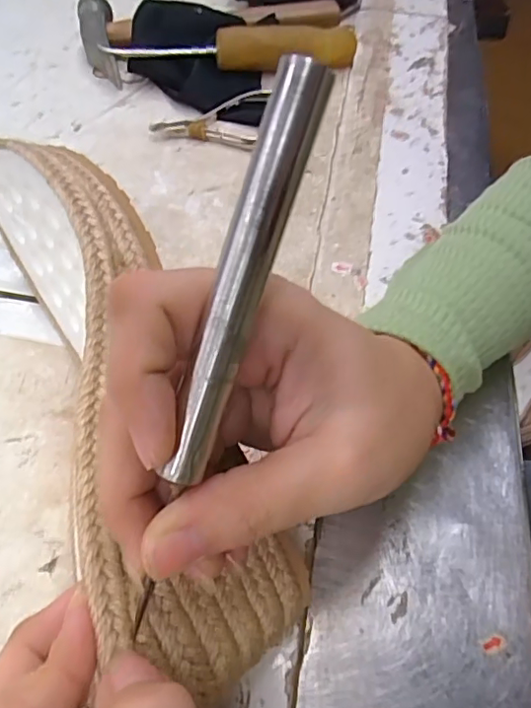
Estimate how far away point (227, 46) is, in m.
0.40
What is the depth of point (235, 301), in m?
0.13
